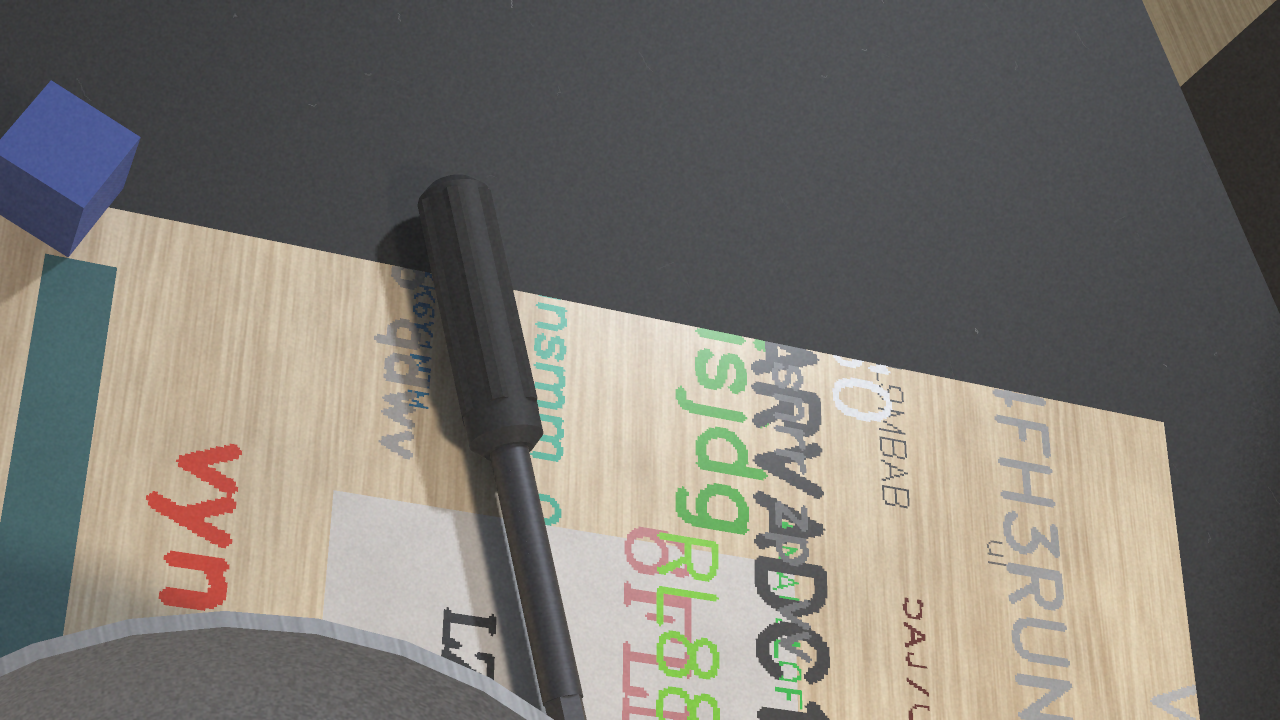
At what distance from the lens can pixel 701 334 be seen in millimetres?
523

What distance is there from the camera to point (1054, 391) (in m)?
0.56

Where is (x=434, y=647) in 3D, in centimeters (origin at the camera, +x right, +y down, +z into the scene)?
(-4.6, 6.5, 45.8)

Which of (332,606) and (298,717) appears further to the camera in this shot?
(332,606)

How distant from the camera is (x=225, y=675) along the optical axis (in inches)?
14.95

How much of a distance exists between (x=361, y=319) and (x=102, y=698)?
139mm

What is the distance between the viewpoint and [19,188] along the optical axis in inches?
17.74

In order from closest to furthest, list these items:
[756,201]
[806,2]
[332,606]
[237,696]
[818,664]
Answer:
[237,696] → [332,606] → [818,664] → [756,201] → [806,2]

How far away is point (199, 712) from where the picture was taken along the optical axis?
0.39 m

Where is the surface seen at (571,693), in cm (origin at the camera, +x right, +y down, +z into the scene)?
(-1.5, 7.4, 45.0)

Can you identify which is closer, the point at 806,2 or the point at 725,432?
the point at 725,432

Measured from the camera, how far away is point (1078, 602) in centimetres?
53.2

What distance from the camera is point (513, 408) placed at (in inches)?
18.54

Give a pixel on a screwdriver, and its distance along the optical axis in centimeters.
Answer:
(500, 409), 47.0 centimeters

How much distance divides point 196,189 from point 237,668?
0.15m

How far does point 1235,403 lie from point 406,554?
10.07 inches

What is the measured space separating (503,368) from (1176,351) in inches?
8.49

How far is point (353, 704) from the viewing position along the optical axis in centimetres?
38.9
